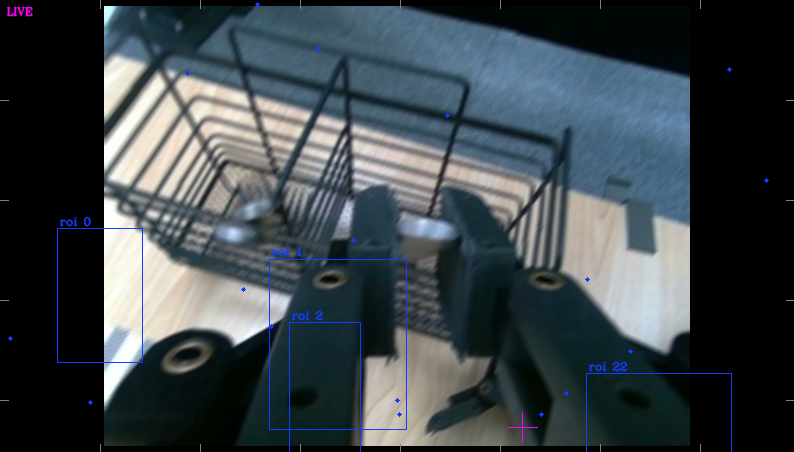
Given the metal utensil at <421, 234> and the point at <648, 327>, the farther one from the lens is the point at <648, 327>.
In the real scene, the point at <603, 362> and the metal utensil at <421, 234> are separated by 1.9 inches, point to point.
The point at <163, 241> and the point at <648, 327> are 12.8 inches apart.
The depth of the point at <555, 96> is 51.1 inches.
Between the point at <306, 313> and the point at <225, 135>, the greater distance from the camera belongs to the point at <225, 135>.
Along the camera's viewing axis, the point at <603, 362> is 2.2 inches out.
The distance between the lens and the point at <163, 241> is 9.1 inches.
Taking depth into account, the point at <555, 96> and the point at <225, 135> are 48.6 inches apart.
